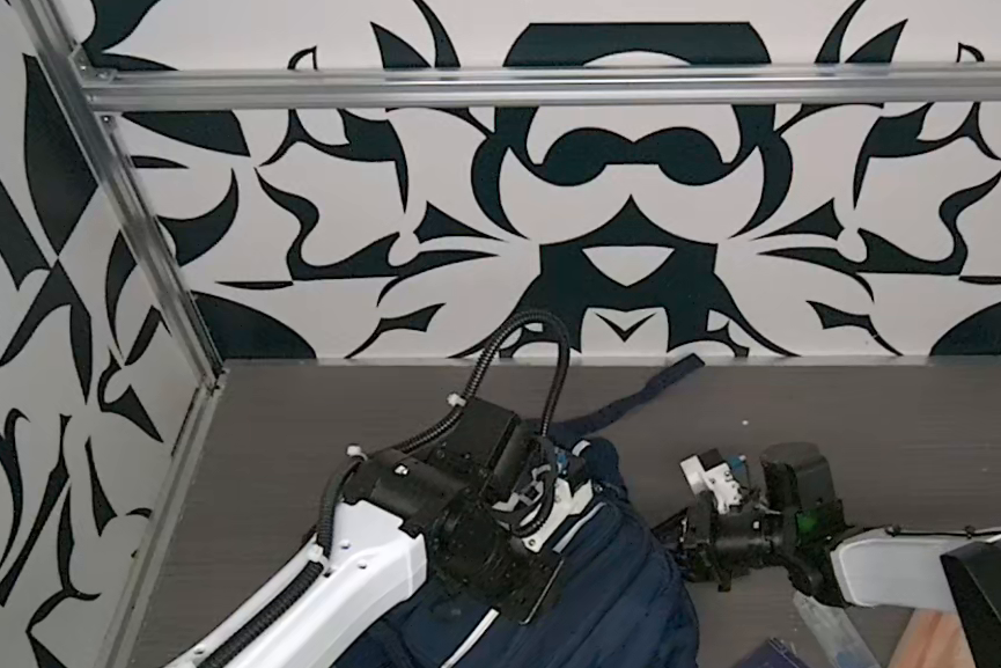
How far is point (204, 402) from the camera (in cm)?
127.0
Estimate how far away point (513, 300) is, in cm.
121.3
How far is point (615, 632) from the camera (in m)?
0.805
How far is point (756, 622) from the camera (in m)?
0.983
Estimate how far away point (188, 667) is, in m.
0.448
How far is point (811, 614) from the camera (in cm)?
98.3
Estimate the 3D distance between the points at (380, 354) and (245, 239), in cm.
23.6
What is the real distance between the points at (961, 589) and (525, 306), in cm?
76.0
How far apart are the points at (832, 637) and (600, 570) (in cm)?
30.4
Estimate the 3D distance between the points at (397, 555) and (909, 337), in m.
0.955
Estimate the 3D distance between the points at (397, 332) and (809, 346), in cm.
59.6
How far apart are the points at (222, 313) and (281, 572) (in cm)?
81.6
